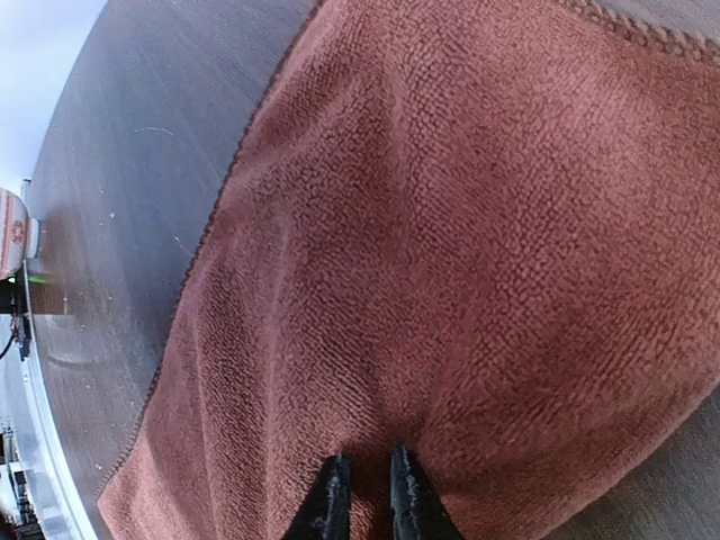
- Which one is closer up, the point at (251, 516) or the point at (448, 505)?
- The point at (448, 505)
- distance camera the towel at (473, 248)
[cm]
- Approximately 8.6 cm
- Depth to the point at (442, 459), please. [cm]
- Approximately 8.3 cm
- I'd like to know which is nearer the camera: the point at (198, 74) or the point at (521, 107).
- The point at (521, 107)
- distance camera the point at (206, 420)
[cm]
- Approximately 12.4 cm
